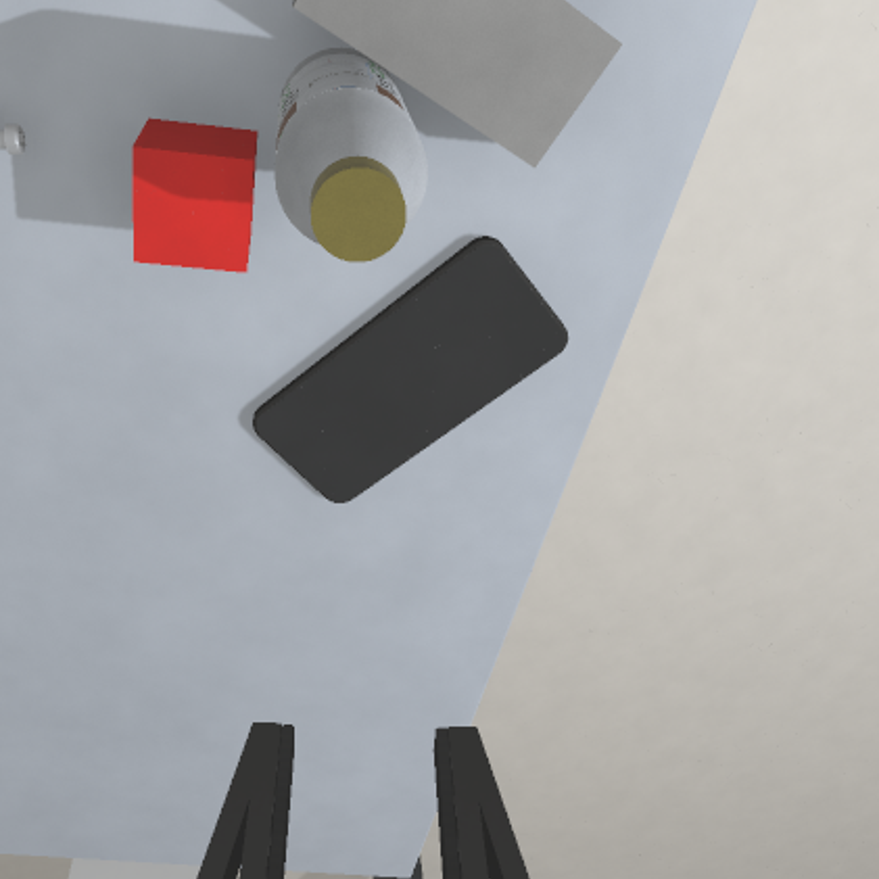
What is the forward (approach-axis) distance from the jaw tips to the block at 452,17, in cm? Answer in JSON. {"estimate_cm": 29.9}
Must the end effector translate rightward to align with the phone? Answer in JSON. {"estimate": true}
How far in the gripper's pointing direction does the block at 193,195 lie beyond the fingertips, in cm? Answer in JSON. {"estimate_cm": 28.1}
What is the lateral distance, with direction, from the gripper tips to the block at 193,195, in cm? Answer in JSON. Positive means right. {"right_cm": -7.1}
How much space is there between your fingertips and the bottle, in cm? Answer in JSON. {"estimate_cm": 21.3}
